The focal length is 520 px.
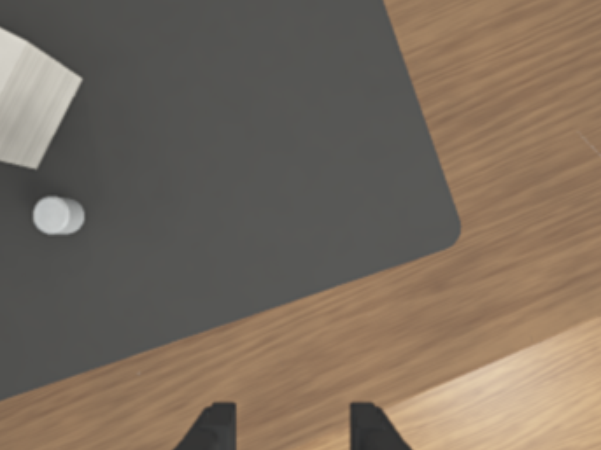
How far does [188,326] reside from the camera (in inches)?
12.11

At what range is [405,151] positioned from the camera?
30.6 cm

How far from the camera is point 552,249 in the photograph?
11.99 inches

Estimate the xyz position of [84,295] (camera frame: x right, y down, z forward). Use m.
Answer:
(-0.127, 0.041, 0.309)

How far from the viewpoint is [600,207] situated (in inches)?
11.98

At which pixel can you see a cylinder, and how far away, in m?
(58, 216), 0.289 m

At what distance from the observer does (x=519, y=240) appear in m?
0.305

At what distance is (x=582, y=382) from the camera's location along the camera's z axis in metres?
1.127

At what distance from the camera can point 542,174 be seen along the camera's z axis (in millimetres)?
305

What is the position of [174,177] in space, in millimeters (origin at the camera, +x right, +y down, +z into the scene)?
(-75, -28, 309)

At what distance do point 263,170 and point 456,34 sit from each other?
0.460ft

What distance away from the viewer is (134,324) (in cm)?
30.8
